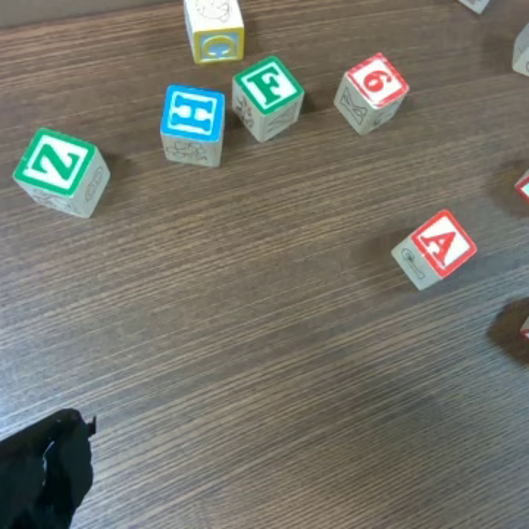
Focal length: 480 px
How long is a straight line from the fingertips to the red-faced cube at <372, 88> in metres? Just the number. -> 0.224
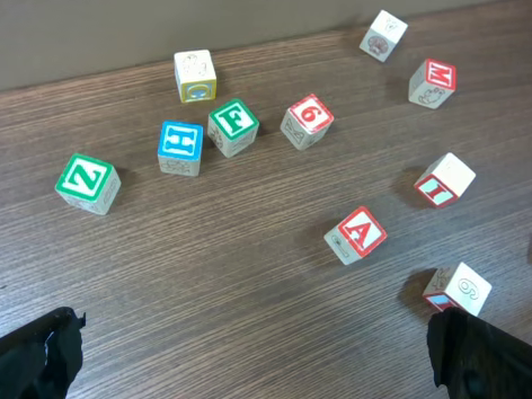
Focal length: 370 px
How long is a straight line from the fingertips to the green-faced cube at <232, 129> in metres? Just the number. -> 0.209
